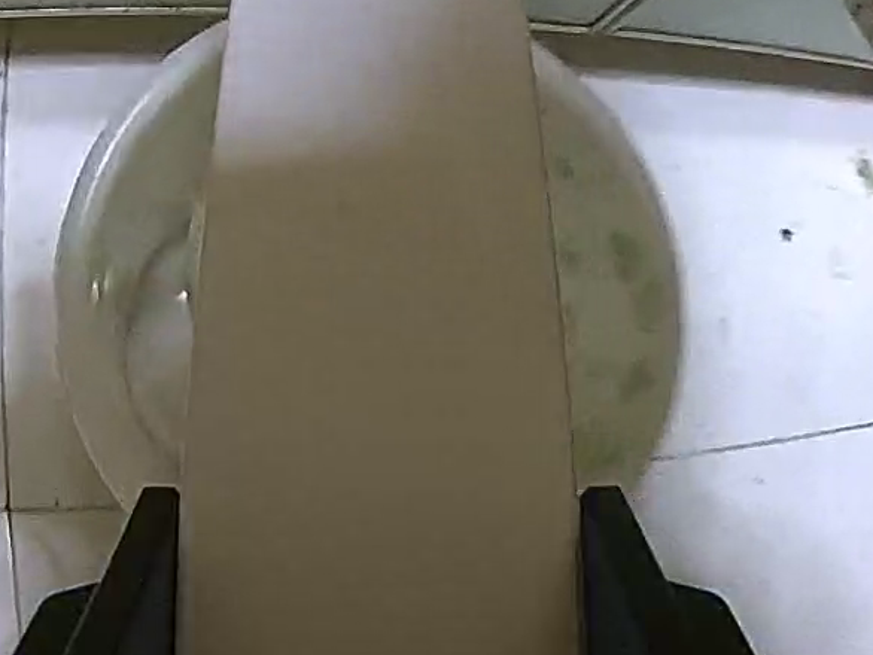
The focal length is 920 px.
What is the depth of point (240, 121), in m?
0.129
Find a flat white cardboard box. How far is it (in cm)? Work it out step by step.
Position in the image: (383, 396)
Edges: (191, 381), (566, 369)
Size in pixels = √((566 - 191)² + (381 - 369)²) = 375 px
Physical size ≈ 4.8 cm
Distance from the camera = focal length × physical size / size in pixels = 920 × 4.8 / 375 = 11.8 cm
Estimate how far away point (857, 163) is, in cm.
48.1
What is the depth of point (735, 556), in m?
0.421
